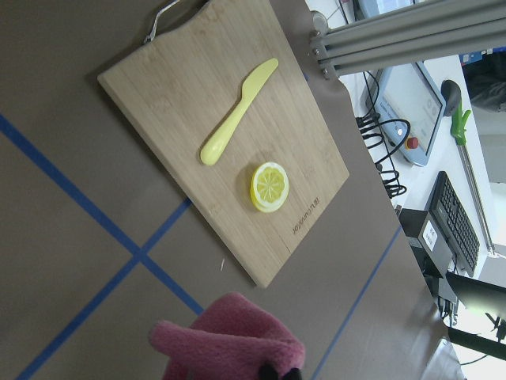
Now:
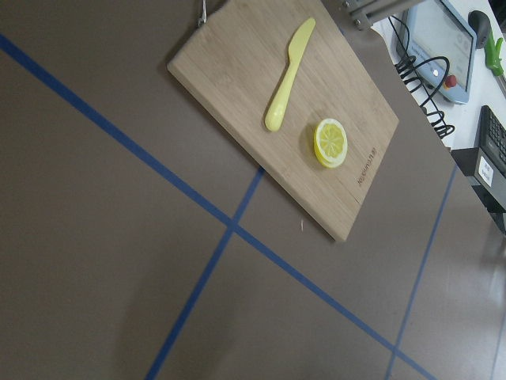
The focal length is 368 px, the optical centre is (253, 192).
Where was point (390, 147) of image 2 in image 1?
[334, 199]
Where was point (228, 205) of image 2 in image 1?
[140, 232]
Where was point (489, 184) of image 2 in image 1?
[431, 248]
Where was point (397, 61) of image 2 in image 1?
[363, 114]
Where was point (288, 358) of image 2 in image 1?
out of view
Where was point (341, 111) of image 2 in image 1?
[288, 156]
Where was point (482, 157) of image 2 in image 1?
[429, 221]
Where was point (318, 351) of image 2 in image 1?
out of view
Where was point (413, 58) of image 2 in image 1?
[378, 115]
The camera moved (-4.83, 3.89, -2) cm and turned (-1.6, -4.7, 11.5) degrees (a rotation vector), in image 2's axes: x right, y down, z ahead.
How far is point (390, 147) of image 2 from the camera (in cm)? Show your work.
Same point in image 1: (334, 199)
Lens distortion: small
Without the rotation = (334, 199) rotated by (1.6, 4.7, -11.5) degrees = (365, 169)
Shift in x = 365 - 390 = -25 px
Pixels from centre = 365 - 253 = 112 px
Depth = (focal length * move right - pixels from centre * move ahead) / shift = (368 * (-4.83) - 112 * (-2)) / (-25) = (-1777.44 - (-224)) / (-25) = -1553.44 / (-25) = 62.1 cm
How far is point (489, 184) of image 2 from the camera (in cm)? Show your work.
Same point in image 1: (431, 248)
Lens distortion: small
Without the rotation = (431, 248) rotated by (1.6, 4.7, -11.5) degrees = (476, 199)
Shift in y = 199 - 184 = 15 px
Pixels from centre = 199 - 192 = 7 px
Depth = (focal length * move down - pixels from centre * move ahead) / shift = (368 * 3.89 - 7 * (-2)) / 15 = (1431.52 - (-14)) / 15 = 1445.52 / 15 = 96.4 cm
